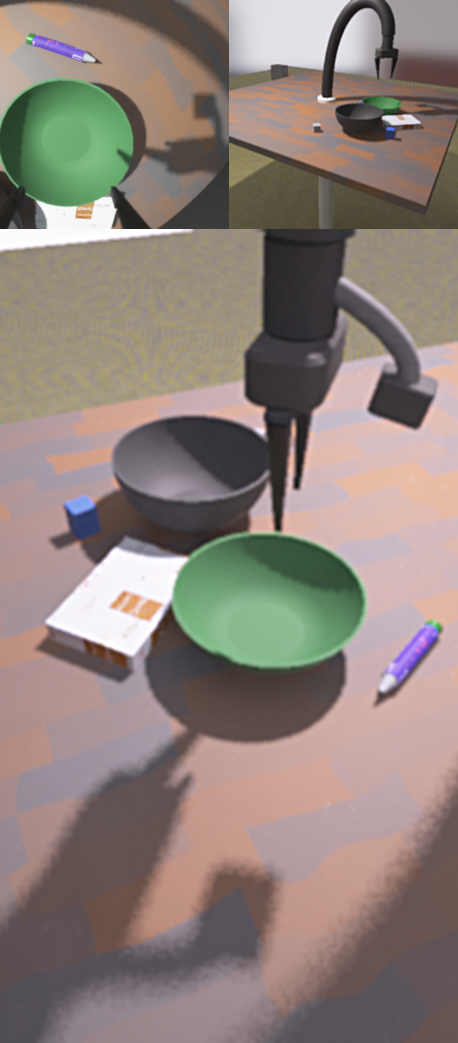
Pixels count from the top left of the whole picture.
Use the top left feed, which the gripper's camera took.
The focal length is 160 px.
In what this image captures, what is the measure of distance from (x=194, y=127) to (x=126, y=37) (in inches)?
7.79

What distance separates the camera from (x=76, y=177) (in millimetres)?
234

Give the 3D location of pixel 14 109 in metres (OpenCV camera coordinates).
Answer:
(-0.122, -0.007, 0.174)

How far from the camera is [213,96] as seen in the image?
289 millimetres

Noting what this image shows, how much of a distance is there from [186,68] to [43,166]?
0.29 metres

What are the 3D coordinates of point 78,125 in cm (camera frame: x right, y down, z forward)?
(-5.2, 1.6, 23.4)

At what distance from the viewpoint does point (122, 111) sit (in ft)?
0.64

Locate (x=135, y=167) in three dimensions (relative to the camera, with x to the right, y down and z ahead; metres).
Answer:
(0.037, 0.089, 0.270)

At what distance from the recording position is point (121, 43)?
0.23m

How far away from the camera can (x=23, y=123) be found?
7.86 inches

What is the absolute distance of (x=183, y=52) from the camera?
26.0cm

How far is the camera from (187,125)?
0.926 feet

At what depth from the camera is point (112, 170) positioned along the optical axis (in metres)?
0.22

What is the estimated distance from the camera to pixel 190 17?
10.07 inches
